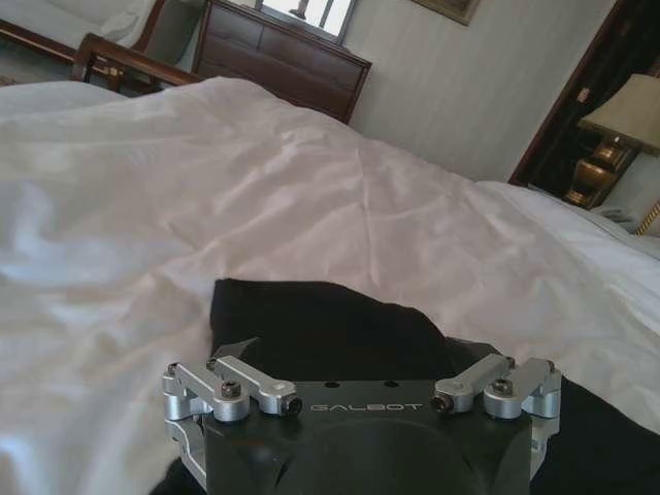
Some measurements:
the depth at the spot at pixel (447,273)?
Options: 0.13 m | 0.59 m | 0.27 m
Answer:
0.59 m
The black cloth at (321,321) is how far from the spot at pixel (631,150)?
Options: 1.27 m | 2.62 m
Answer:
2.62 m
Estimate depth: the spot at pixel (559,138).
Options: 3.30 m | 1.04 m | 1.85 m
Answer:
3.30 m
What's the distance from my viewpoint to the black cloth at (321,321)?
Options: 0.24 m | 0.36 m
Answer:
0.36 m
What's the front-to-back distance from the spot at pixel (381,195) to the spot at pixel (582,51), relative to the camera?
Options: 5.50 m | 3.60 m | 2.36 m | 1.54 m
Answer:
2.36 m
